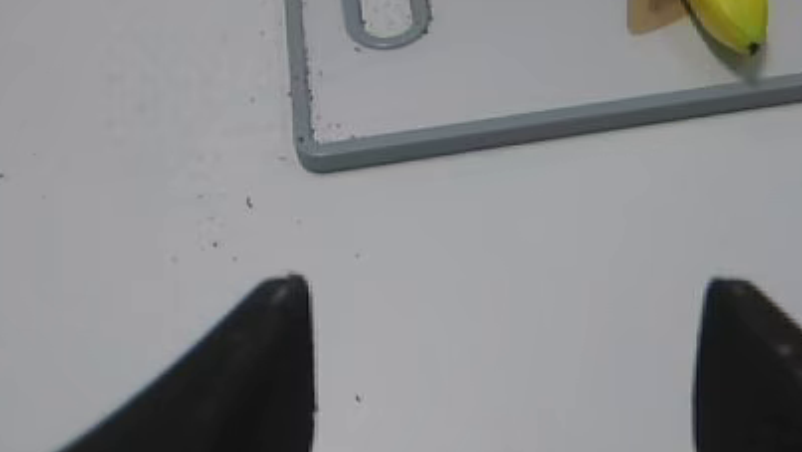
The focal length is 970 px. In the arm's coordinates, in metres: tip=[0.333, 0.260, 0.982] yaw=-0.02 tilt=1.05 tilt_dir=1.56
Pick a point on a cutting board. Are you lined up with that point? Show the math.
Cutting board: at (514, 16)
Going straight down, the gripper lands: below the picture
Gap right in the picture ≈ 0.005 m
Gap up in the picture ≈ 0.271 m
Picture right, in the arm's axes = (cos(yaw), sin(yaw)) = (cos(-0.02), sin(-0.02)) = (1.000, -0.020)
Picture up, in the arm's axes = (-sin(yaw), cos(yaw)) = (0.020, 1.000)
Move = gap right × picture right + gap up × picture up = 0.005 × (1.000, -0.020) + 0.271 × (0.020, 1.000) = (0.010, 0.271) m
Goal = tip + move = (0.333, 0.260) + (0.010, 0.271) = (0.343, 0.531) m
Distance to move = √(0.010² + 0.271²) = 0.271 m
Lined up (within 0.02 m)? 0.271 ≥ 0.02, so no
